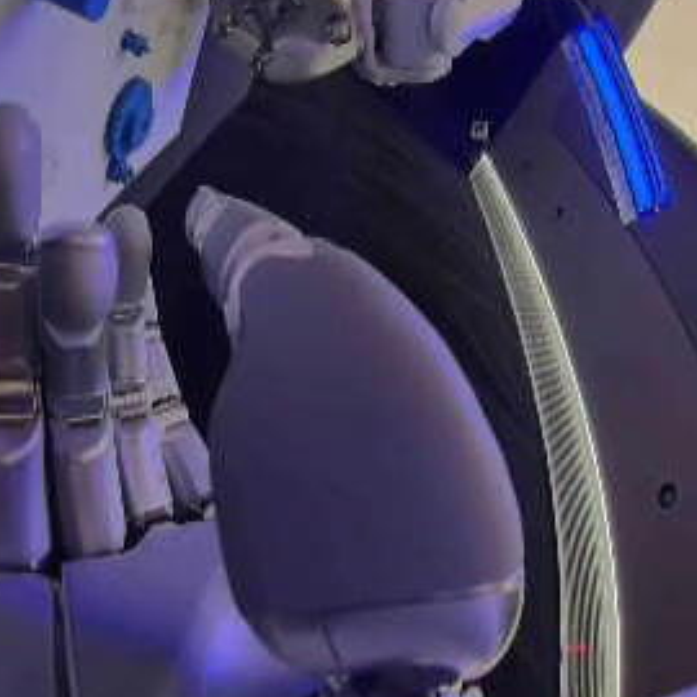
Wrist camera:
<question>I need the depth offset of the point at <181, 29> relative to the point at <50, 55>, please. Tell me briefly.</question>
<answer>I'd say 0.14 metres.</answer>
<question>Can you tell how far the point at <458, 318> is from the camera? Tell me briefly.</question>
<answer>It's roughly 1.75 metres from the lens.</answer>
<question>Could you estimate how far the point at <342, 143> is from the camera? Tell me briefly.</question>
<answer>About 1.84 metres from the camera.</answer>
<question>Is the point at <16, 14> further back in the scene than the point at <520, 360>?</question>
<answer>No</answer>
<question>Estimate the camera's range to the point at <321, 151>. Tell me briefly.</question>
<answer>The point at <321, 151> sits about 1.66 metres away.</answer>
